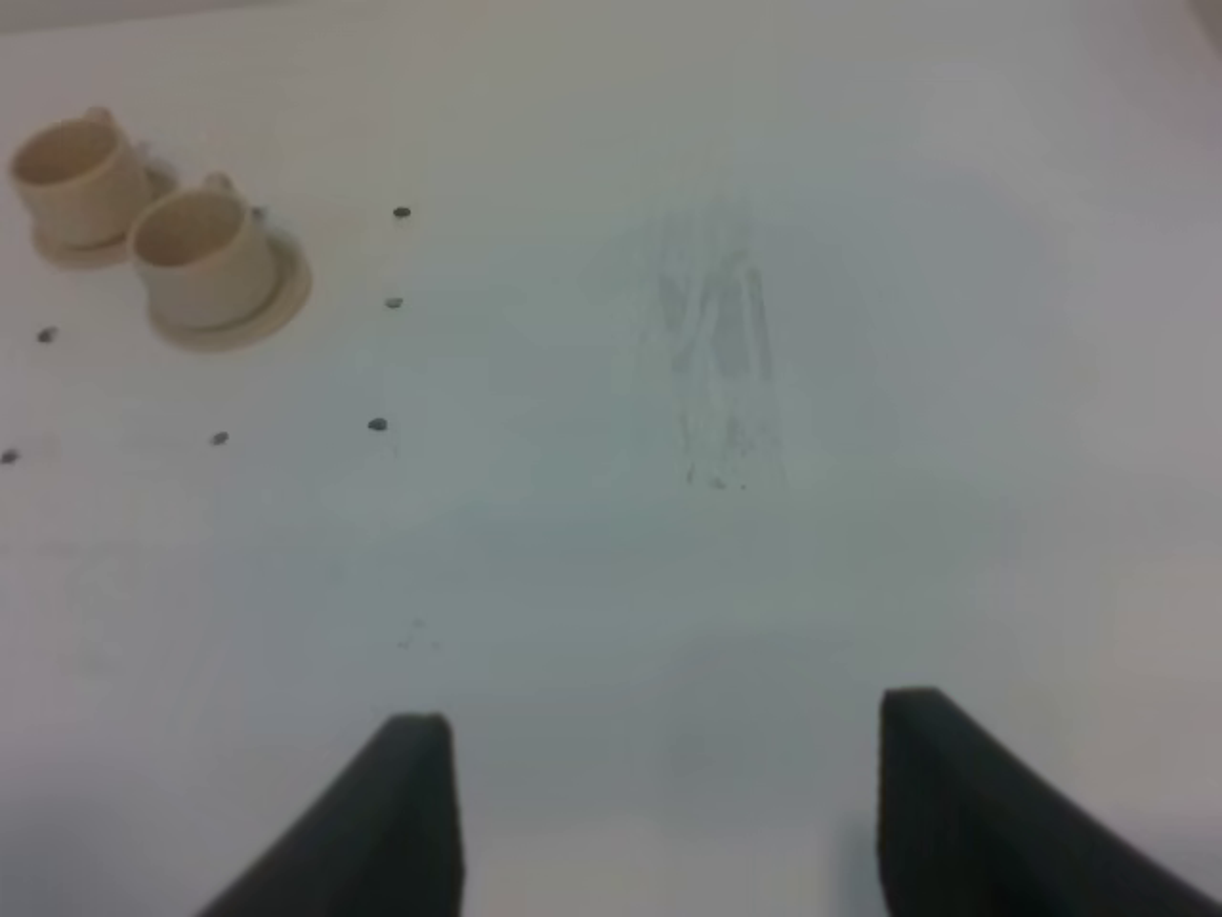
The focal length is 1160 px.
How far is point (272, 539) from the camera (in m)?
0.460
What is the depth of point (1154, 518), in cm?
42.7
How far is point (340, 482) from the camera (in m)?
0.475
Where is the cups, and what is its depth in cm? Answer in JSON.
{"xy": [79, 182], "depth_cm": 54.6}
